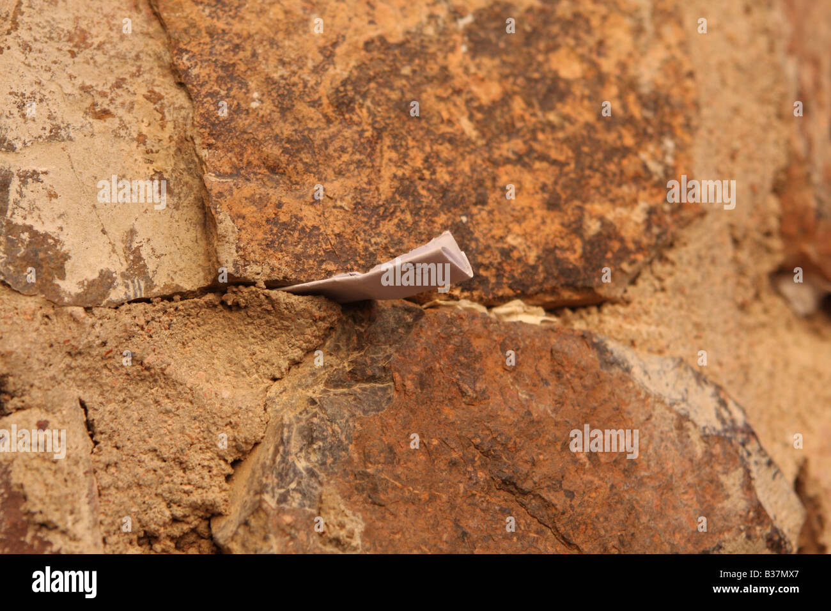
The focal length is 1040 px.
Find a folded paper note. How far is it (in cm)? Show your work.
Pixel: (396, 274)
Edge pixels: (280, 289), (466, 259)
Size in the image = √((466 - 280)² + (289 - 259)²) = 188 px
Physical size ≈ 4.9 cm
Distance from the camera = focal length × physical size / size in the image = 1040 × 4.9 / 188 = 27.1 cm
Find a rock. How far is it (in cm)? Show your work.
Pixel: (498, 448)
Edge pixels: (266, 436), (777, 469)
Size in the image = √((777 - 266)² + (469 - 436)²) = 512 px
Physical size ≈ 14.2 cm
Distance from the camera = focal length × physical size / size in the image = 1040 × 14.2 / 512 = 28.8 cm
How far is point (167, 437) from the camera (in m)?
0.275
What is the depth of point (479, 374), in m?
0.291
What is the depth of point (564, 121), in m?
0.332
